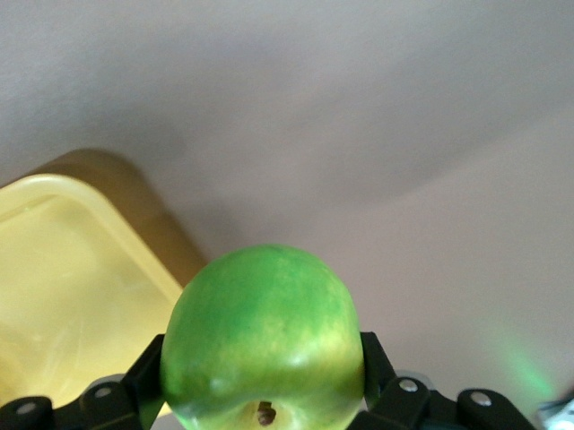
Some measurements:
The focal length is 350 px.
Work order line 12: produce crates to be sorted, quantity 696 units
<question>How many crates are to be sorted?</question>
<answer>The work order lists 696 units.</answer>
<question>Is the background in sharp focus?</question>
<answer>No, it's soft and blurry.</answer>
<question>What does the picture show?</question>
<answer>A black gripper holds a green apple above a pale grey surface, with part of a yellow tray at the left.</answer>
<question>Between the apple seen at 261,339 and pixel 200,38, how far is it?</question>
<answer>18.7 cm</answer>
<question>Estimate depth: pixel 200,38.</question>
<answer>21.4 cm</answer>
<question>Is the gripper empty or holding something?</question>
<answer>Holding something.</answer>
